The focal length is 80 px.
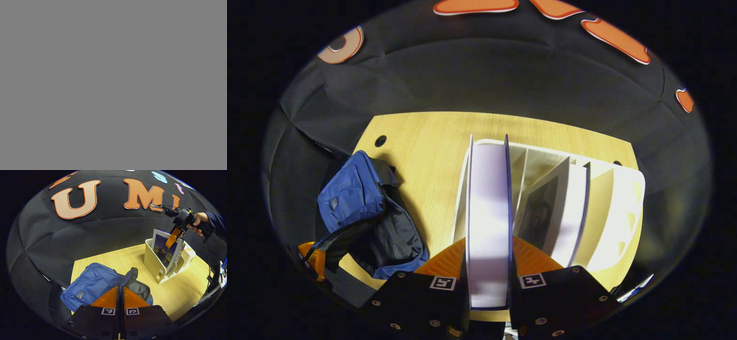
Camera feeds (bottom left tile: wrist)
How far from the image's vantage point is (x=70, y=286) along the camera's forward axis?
0.292m

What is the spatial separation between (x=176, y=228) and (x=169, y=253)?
0.487 feet

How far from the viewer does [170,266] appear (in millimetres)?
295

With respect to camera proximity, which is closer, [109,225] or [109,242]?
[109,225]

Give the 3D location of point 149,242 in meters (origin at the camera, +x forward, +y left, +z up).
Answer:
(0.425, -0.220, 0.092)

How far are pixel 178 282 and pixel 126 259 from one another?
0.426 metres

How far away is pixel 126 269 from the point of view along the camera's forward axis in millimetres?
490

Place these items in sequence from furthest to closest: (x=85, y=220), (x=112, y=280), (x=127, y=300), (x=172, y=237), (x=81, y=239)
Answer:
(x=81, y=239) > (x=85, y=220) > (x=112, y=280) > (x=172, y=237) > (x=127, y=300)

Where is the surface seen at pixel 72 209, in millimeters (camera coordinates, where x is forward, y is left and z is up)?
(330, 252, 312)

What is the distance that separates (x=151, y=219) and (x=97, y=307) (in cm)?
68.3

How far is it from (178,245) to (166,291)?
10.83 inches

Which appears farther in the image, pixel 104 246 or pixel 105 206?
pixel 104 246

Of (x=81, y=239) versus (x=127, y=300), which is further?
(x=81, y=239)

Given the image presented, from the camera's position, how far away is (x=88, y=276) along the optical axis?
0.348 m

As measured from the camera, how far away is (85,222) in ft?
1.417

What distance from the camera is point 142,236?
62.9 centimetres

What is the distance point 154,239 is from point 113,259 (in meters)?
0.347

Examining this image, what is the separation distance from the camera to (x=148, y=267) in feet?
1.479

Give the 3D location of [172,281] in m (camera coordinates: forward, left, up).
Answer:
(0.323, -0.349, -0.179)

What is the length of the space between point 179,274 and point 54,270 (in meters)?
0.969

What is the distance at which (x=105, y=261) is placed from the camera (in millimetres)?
583

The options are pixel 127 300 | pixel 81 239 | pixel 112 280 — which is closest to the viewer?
pixel 127 300

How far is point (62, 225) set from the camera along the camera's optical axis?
38.8 cm
